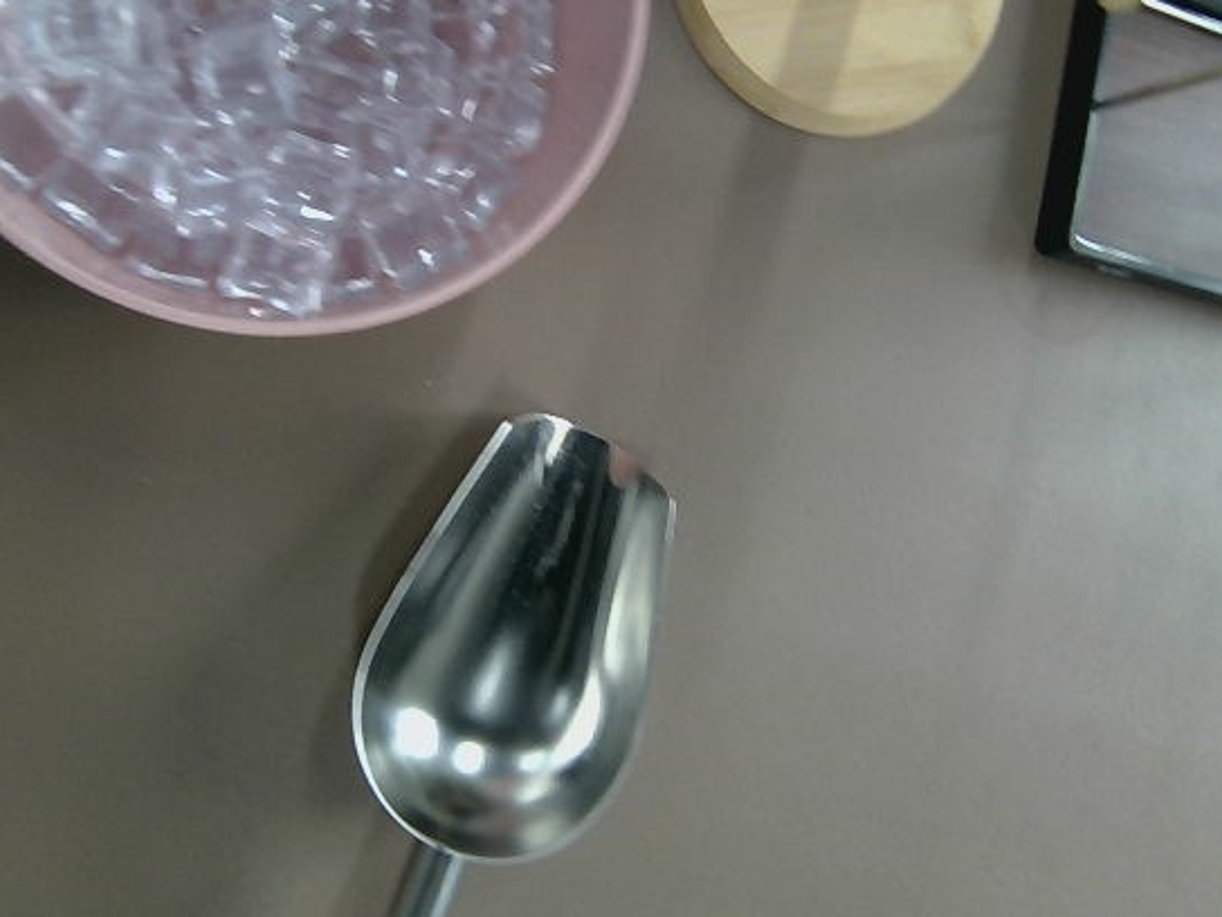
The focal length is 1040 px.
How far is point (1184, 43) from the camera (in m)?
0.505
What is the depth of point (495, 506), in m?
0.375
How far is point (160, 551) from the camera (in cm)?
35.5
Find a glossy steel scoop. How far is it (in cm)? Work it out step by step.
Position in the image: (520, 659)
Endpoints: (377, 620), (635, 743)
Span in pixels = sqrt((635 - 377)^2 + (743 - 620)^2) = 286 px
Actual span: about 10.2 cm
Depth = focal length * actual span / span in pixels = 1040 * 10.2 / 286 = 37.1 cm
